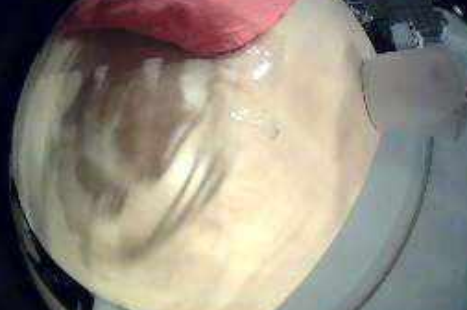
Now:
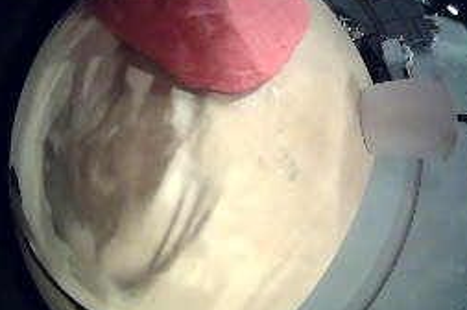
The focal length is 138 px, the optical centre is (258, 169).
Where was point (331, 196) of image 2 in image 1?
[330, 167]
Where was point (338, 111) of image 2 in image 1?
[337, 77]
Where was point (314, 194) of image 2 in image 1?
[310, 162]
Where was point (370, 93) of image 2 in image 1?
[372, 63]
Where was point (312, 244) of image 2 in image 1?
[310, 219]
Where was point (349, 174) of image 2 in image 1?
[352, 146]
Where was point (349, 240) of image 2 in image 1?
[353, 225]
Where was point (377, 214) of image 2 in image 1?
[383, 200]
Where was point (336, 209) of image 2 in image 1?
[337, 183]
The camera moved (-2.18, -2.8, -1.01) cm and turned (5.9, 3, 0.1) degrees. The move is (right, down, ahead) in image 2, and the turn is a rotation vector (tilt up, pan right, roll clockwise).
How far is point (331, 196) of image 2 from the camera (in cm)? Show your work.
Same point in image 1: (330, 167)
Lens distortion: too large to triangulate
Depth by eye: about 21.6 cm
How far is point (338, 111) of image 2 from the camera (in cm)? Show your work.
Same point in image 1: (337, 77)
Lens distortion: too large to triangulate
Depth by eye: about 20.2 cm
